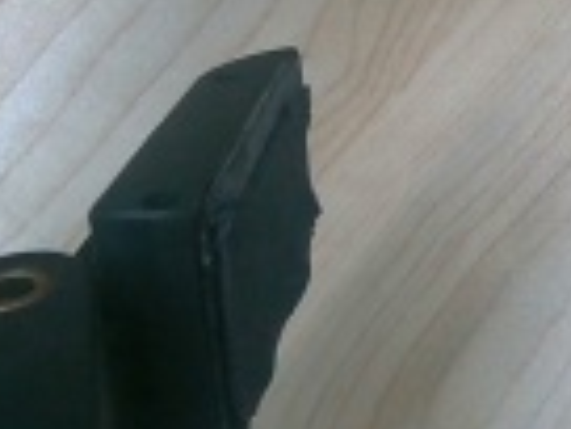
Looking through the camera, pixel (115,86) is about 17.9 cm away.
As far as I can tell, pixel (31,208) is 17.7 cm from the camera.
Pixel (6,216) has a depth from the camera of 17.7 cm.
Between pixel (6,216) and pixel (31,208), the distance is 0.4 cm.
